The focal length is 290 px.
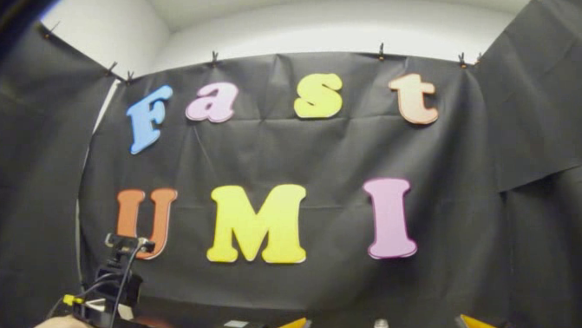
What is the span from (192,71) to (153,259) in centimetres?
91.7

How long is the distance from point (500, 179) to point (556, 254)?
1.284 feet

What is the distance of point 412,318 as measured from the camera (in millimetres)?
680

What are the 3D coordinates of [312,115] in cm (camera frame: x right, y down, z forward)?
(7.3, -20.4, 102.9)

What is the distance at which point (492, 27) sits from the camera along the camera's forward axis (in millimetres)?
1444

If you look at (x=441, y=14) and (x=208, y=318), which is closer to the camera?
(x=208, y=318)

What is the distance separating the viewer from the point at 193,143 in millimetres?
1068

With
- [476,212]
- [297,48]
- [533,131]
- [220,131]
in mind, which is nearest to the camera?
[533,131]

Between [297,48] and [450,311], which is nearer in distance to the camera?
[450,311]

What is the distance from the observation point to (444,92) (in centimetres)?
98.8

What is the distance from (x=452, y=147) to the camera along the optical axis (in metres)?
0.882

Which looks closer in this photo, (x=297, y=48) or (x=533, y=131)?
(x=533, y=131)

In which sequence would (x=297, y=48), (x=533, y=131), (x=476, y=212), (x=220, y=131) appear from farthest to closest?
(x=297, y=48), (x=220, y=131), (x=476, y=212), (x=533, y=131)

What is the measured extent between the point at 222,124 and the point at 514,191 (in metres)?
1.103

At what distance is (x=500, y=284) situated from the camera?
0.643 meters

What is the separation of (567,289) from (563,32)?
86.4cm

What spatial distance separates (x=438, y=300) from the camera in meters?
0.689

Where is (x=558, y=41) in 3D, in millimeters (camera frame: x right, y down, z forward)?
(712, -495, 462)

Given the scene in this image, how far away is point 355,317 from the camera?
0.715 metres

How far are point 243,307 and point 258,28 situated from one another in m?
1.806

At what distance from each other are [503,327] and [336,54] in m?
1.427

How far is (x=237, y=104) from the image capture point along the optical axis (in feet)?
3.640

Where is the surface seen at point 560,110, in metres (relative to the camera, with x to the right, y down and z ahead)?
(0.702, -0.222, 0.484)
